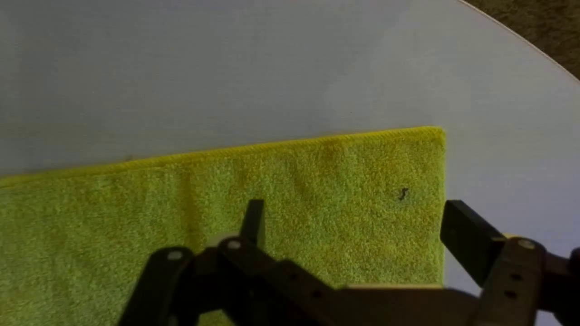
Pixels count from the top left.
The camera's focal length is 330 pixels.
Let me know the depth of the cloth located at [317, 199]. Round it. Somewhere near 24 cm.
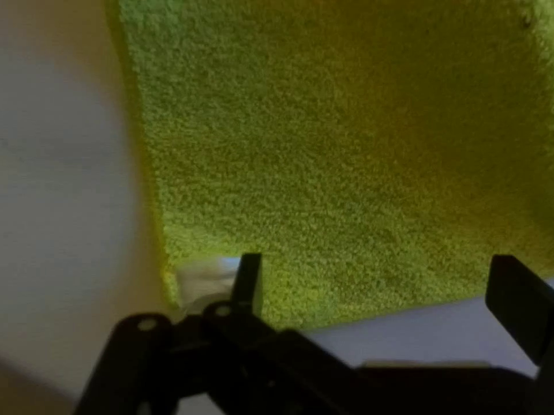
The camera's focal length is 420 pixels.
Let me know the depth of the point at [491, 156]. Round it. Somewhere near 20 cm.
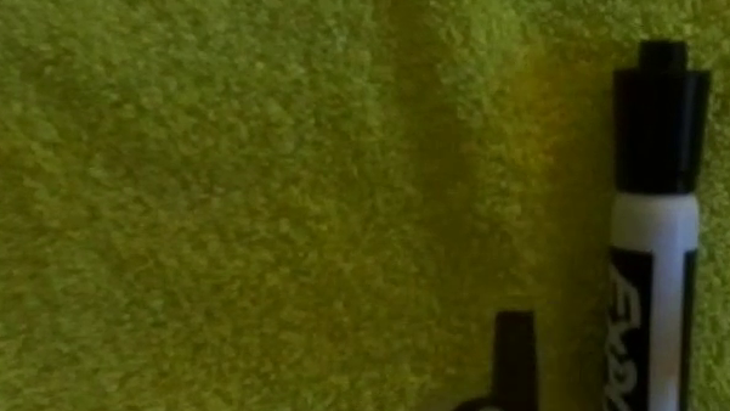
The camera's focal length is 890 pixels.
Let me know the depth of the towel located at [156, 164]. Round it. Somewhere near 19 cm.
